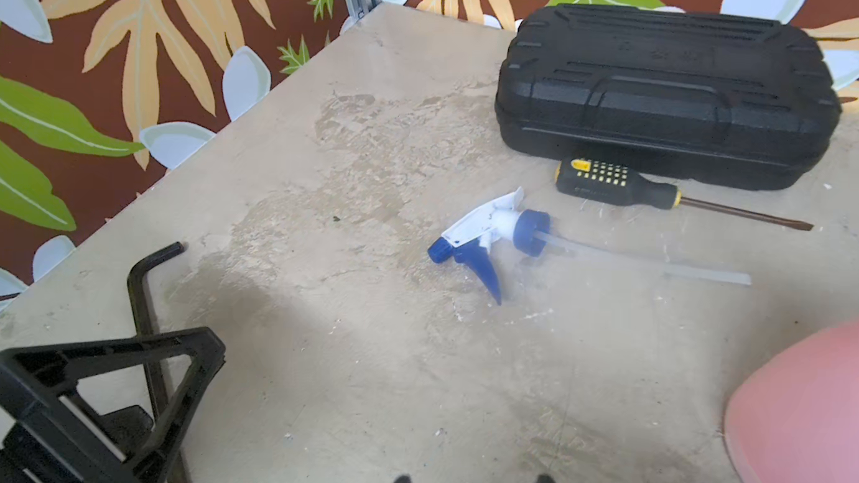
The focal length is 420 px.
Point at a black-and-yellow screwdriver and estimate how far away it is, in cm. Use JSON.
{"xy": [619, 181], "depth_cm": 32.0}
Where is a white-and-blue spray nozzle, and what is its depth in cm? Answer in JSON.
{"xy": [489, 239], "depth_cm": 31.2}
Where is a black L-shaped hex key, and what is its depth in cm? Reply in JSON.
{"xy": [140, 304], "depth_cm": 30.7}
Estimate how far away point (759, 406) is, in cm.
21.1
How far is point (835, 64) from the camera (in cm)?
39.6
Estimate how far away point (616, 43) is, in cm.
34.5
